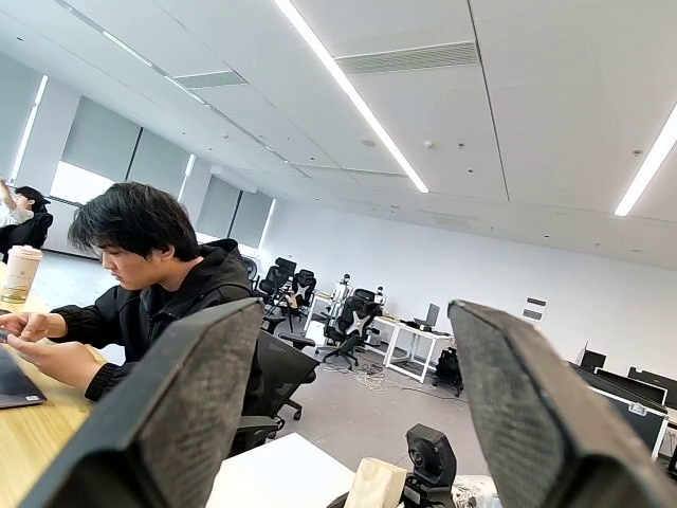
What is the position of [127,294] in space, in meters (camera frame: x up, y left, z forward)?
(-0.046, 0.589, 0.860)

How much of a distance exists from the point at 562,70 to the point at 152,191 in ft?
7.338

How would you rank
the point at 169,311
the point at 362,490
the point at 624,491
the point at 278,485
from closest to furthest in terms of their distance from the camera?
the point at 624,491, the point at 362,490, the point at 278,485, the point at 169,311

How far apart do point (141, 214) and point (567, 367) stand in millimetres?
810

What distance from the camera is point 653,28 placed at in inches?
56.41

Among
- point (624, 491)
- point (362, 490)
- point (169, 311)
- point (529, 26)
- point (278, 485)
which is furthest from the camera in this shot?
point (529, 26)

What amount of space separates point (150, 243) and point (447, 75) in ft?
7.225

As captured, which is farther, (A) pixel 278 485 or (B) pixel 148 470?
(A) pixel 278 485

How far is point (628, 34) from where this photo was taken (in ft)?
4.948

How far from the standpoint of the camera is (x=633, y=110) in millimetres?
1935

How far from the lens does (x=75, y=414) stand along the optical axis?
23.01 inches

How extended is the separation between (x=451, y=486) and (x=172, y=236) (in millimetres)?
726

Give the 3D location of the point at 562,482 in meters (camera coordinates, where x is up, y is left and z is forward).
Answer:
(-0.034, -0.035, 0.053)

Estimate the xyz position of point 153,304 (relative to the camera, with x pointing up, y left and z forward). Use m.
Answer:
(-0.066, 0.481, 0.797)

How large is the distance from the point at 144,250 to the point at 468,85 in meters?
2.276

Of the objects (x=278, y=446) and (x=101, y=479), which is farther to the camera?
(x=278, y=446)

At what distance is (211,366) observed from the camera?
68 mm

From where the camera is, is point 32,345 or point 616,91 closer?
point 32,345

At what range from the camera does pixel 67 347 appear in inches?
26.51

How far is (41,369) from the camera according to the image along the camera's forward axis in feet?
2.107

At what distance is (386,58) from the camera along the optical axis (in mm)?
2145

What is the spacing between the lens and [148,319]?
79.8 centimetres

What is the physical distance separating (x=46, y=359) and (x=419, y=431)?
75.7 centimetres
